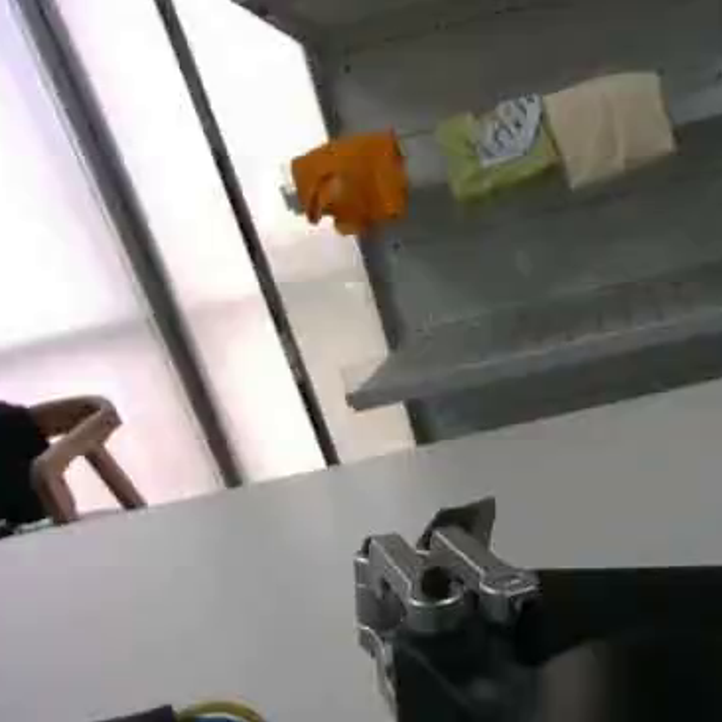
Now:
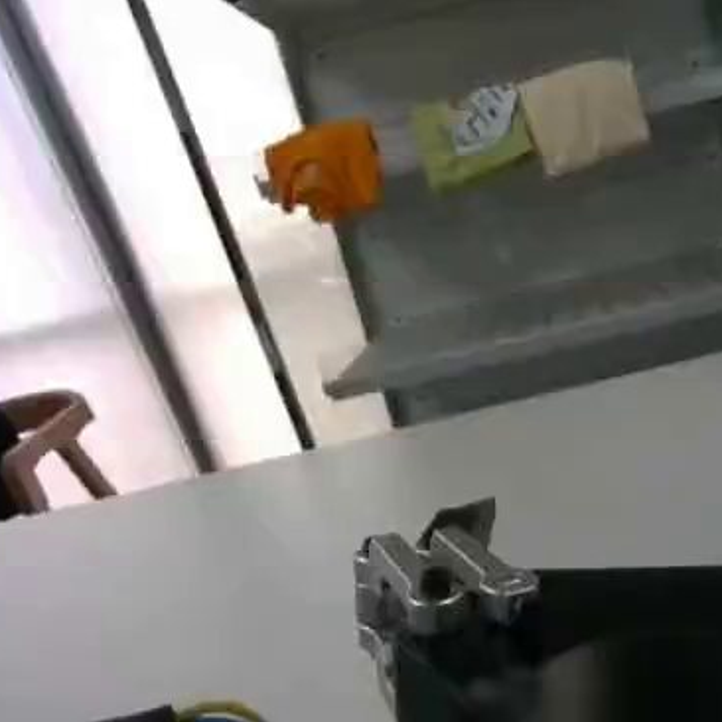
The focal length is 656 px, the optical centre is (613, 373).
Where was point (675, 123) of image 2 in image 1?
[700, 134]
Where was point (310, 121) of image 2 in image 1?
[337, 134]
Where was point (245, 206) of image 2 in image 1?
[272, 215]
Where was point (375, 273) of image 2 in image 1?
[399, 283]
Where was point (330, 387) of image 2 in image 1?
[352, 398]
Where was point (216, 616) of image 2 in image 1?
[238, 635]
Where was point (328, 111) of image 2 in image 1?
[354, 124]
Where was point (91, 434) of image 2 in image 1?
[118, 438]
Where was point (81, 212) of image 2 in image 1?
[113, 221]
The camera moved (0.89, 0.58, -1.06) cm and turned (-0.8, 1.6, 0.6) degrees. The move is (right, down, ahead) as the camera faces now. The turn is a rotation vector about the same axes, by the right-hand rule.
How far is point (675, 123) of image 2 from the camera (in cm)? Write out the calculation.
Same point in image 1: (700, 134)
Lens distortion: small
Corrected for the turn = (700, 134) rotated by (0.8, -1.6, -0.6) degrees = (679, 124)
Parallax in x = 679 - 675 = 4 px, too small to triangulate
Depth ≈ 144.4 cm
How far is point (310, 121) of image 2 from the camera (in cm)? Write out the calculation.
Same point in image 1: (337, 134)
Lens distortion: small
Corrected for the turn = (337, 134) rotated by (0.8, -1.6, -0.6) degrees = (311, 124)
Parallax in y = 124 - 121 = 3 px, too small to triangulate
Depth ≈ 143.8 cm
